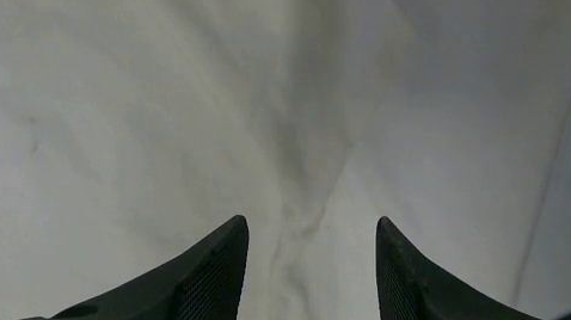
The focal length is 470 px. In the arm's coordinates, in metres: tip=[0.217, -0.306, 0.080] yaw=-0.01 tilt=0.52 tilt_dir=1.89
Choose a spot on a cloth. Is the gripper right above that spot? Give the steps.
Cloth: pixel (464, 61)
Where the gripper would land: (341, 155)
Error right in the image ~ 0.048 m
Error up in the image ~ 0.043 m
Image right, in the arm's axes = (cos(yaw), sin(yaw)) = (cos(-0.01), sin(-0.01)) = (1.000, -0.010)
Image up, in the arm's axes = (-sin(yaw), cos(yaw)) = (0.010, 1.000)
Move = error right * image right + error up * image up = 0.048 * (1.000, -0.010) + 0.043 * (0.010, 1.000) = (0.048, 0.043) m
Target = tip + move = (0.217, -0.306) + (0.048, 0.043) = (0.265, -0.263) m
Length of the move = sqrt(0.048**2 + 0.043**2) = 0.064 m
Lined up (within 0.02 m)? 0.064 >= 0.02, so no
